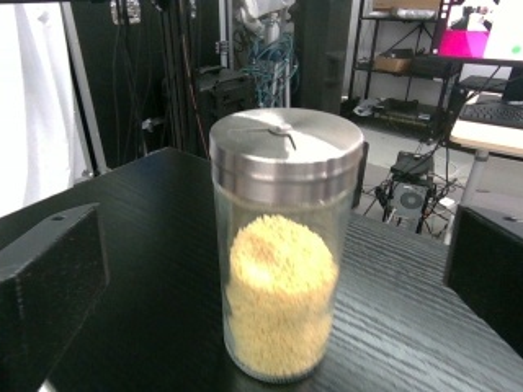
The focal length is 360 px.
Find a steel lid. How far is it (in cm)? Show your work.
Position in the image: (286, 151)
Edge pixels: (211, 155), (360, 155)
Apparent size = 360 - 211 = 149 px
Actual size: about 4.5 cm
Distance from the camera = focal length * actual size / apparent size = 360 * 4.5 / 149 = 10.9 cm
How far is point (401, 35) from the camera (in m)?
2.739
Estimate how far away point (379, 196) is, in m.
1.526
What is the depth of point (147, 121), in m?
2.003
